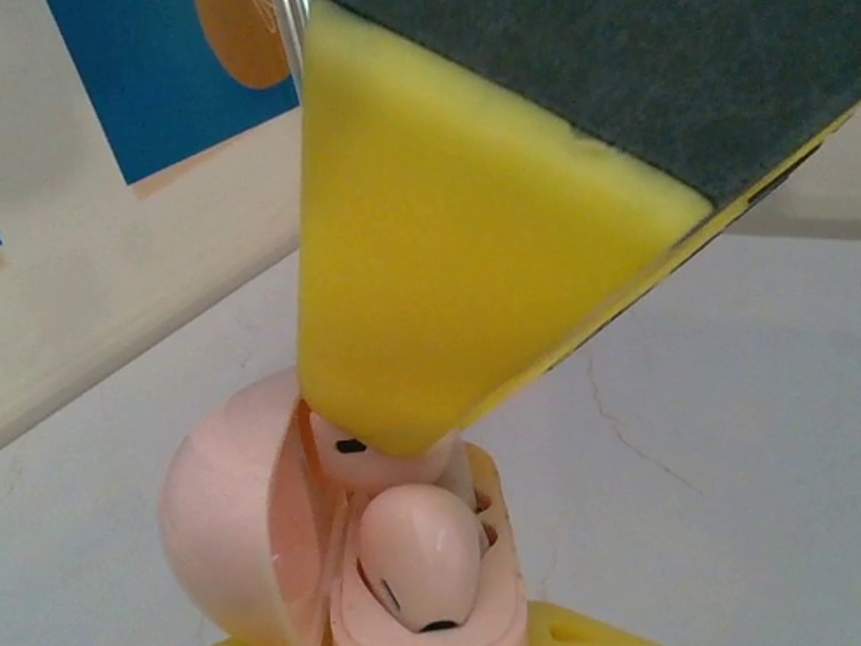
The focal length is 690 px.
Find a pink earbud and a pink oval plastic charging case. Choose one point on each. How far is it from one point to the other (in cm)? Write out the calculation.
Pink earbud: pixel (420, 533), depth: about 6.5 cm
Pink oval plastic charging case: pixel (258, 528), depth: about 5.9 cm
Difference in the image plane: about 1.4 cm
Depth difference = 6.5 - 5.9 = 0.6 cm
Total distance = sqrt(difference in the image plane^2 + depth difference^2) = sqrt(1.4^2 + 0.6^2) = 1.5 cm
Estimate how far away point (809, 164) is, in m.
0.583
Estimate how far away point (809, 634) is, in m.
0.280
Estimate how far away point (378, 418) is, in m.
0.069
